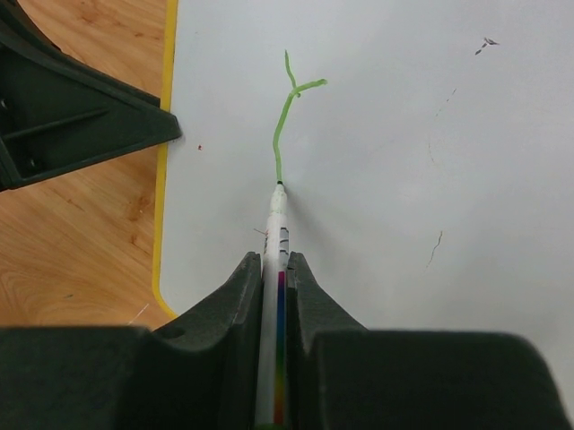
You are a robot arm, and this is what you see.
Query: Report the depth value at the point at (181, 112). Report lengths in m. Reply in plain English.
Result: From the viewpoint of this photo, the point at (181, 112) is 0.202 m away.
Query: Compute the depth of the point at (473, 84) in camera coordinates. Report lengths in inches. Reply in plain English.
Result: Looking through the camera, the point at (473, 84) is about 5.7 in away.
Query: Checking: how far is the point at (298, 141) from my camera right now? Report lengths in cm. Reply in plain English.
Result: The point at (298, 141) is at a depth of 18.4 cm.
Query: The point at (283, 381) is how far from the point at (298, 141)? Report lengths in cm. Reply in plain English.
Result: The Euclidean distance from the point at (298, 141) to the point at (283, 381) measures 11.5 cm.
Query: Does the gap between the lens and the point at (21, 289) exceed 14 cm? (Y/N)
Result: Y
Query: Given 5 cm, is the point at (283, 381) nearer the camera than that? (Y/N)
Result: N
